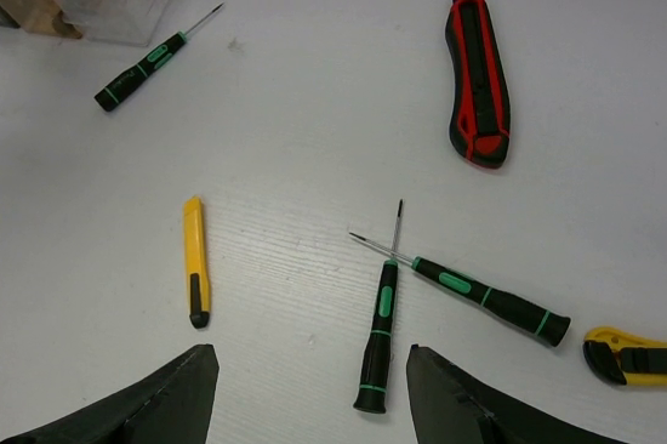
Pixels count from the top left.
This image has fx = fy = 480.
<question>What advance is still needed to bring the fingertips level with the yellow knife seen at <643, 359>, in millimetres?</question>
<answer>around 59 mm</answer>
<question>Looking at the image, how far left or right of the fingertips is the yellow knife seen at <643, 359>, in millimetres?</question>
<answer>right by 181 mm</answer>
